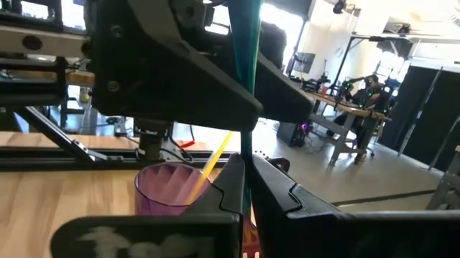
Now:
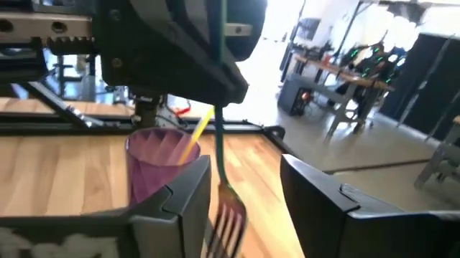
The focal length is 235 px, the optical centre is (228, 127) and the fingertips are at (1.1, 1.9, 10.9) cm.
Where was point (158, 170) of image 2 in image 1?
[168, 209]
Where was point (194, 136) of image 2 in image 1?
[205, 170]
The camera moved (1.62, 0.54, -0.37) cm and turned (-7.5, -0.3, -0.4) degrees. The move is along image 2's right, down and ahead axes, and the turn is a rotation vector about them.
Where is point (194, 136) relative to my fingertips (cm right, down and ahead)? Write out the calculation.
Same point in image 1: (205, 170)
Lens distortion: small
With the camera's turn undone = (205, 170) rotated by (7.5, 0.3, 0.4) degrees = (206, 139)
Shift in x = 206 - 194 = 12 px
Pixels from centre = 206 - 228 = -22 px
Depth = (focal length · move right - pixels from centre · move ahead) / shift = (235 · 1.62 - (-22) · (-0.37)) / 12 = (380.7 - 8.14) / 12 = 372.56 / 12 = 31.0 cm
Right of the camera = (x - centre x) · depth / focal length = (194 - 228) · 31.0 / 235 = -4.5 cm
Down from the camera = (y - centre y) · depth / focal length = (136 - 127) · 31.0 / 235 = 1.2 cm
Offset = (right, down, depth) - fingertips = (-4.5, 1.2, 31.0) - (1.1, 1.9, 10.9) = (-5.6, -0.7, 20.1) cm
Between the fingers? no
